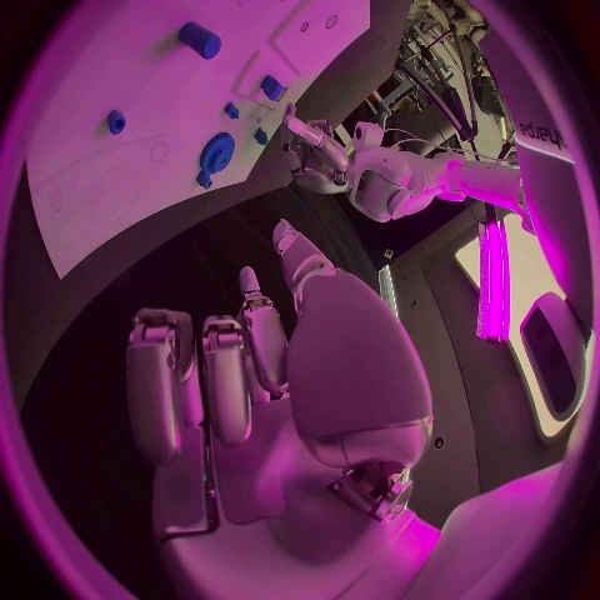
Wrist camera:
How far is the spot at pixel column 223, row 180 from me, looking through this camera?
~29.0 cm
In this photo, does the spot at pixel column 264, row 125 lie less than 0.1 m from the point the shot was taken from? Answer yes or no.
No
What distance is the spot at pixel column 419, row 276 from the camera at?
~192.0 cm
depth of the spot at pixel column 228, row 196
~36.8 cm
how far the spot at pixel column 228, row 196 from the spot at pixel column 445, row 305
~205.7 cm
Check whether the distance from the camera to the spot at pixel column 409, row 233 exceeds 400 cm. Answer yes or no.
No
